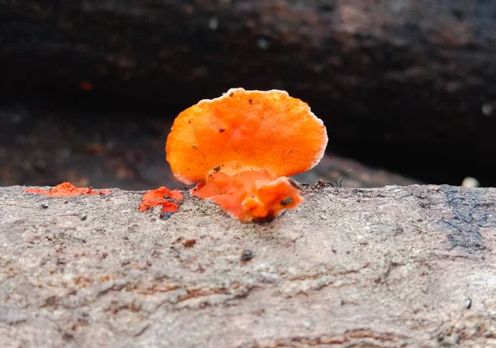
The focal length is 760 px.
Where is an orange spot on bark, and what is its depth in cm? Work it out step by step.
Location: (66, 191)
Edge pixels: (24, 190), (110, 192)
Apparent size = sqrt((110 - 24)^2 + (192 - 190)^2) = 86 px
Actual size ≈ 2.3 cm
Depth = focal length * actual size / apparent size = 760 * 2.3 / 86 = 20.3 cm
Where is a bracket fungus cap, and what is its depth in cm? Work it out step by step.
Location: (245, 135)
Edge pixels: (165, 145), (324, 129)
Apparent size = sqrt((324 - 165)^2 + (145 - 129)^2) = 160 px
Actual size ≈ 3.9 cm
Depth = focal length * actual size / apparent size = 760 * 3.9 / 160 = 18.5 cm
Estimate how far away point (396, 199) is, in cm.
19.5
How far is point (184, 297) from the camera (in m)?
0.169
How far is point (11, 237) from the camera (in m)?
0.179
